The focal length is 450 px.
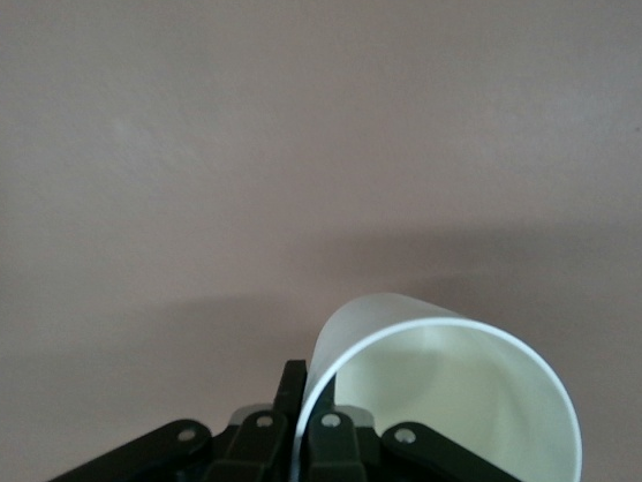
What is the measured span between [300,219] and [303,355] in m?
0.090

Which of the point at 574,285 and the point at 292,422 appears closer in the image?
the point at 292,422

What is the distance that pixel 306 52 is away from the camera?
0.278 meters

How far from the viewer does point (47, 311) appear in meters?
0.288

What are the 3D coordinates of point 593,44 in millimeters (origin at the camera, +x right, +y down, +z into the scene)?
(180, -130, 285)

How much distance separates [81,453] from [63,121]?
21.4 cm

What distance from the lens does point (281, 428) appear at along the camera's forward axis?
0.117m

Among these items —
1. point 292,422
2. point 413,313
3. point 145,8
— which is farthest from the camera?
point 145,8

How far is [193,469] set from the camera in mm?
109

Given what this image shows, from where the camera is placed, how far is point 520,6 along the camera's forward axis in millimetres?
280

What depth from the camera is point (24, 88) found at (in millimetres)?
274

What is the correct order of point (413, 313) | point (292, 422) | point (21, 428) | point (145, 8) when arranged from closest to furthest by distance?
point (292, 422)
point (413, 313)
point (145, 8)
point (21, 428)

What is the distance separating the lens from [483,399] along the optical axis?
0.187 m

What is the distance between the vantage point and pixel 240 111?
0.280 metres

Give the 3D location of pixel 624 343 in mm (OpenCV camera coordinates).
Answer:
(214, 72, 306)

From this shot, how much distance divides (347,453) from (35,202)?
26.5 centimetres

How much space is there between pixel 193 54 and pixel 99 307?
0.169 meters

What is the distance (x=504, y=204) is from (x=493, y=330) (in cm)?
18.8

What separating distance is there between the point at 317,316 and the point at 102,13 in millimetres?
230

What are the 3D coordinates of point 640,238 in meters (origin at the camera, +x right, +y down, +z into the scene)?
(0.221, -0.002, 0.299)

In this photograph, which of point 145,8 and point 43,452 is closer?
point 145,8

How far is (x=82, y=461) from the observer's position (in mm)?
298

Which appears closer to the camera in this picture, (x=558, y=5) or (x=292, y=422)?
(x=292, y=422)
